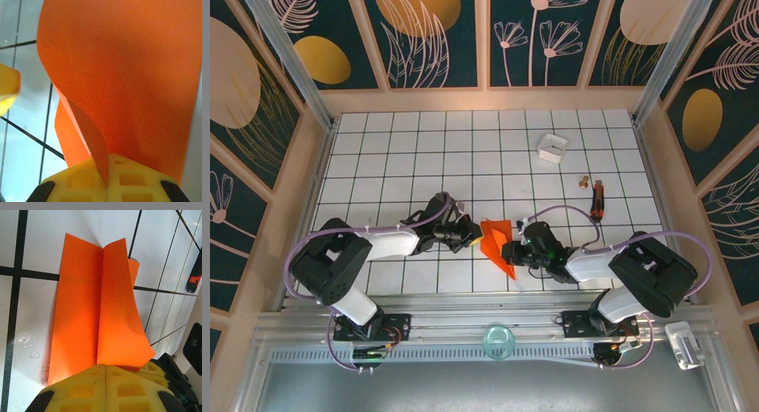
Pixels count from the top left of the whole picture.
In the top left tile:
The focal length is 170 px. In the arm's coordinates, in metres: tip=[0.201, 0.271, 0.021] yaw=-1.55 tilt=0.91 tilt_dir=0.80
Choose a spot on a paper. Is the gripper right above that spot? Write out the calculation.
Paper: at (137, 73)
Spot straight below the gripper: (119, 159)
Offset right in the picture: about 0.017 m
Offset up in the picture: about 0.050 m
Picture right, in the arm's axes = (cos(yaw), sin(yaw)) = (cos(-1.55), sin(-1.55)) = (0.021, -1.000)
Picture up, in the arm's axes = (-sin(yaw), cos(yaw)) = (1.000, 0.021)
Move = offset right * picture right + offset up * picture up = 0.017 * (0.021, -1.000) + 0.050 * (1.000, 0.021) = (0.050, -0.016) m
Goal = tip + move = (0.201, 0.271) + (0.050, -0.016) = (0.251, 0.255) m
Length of the move = sqrt(0.050^2 + (-0.016)^2) = 0.052 m
Lined up (within 0.02 m)? 0.052 >= 0.02, so no
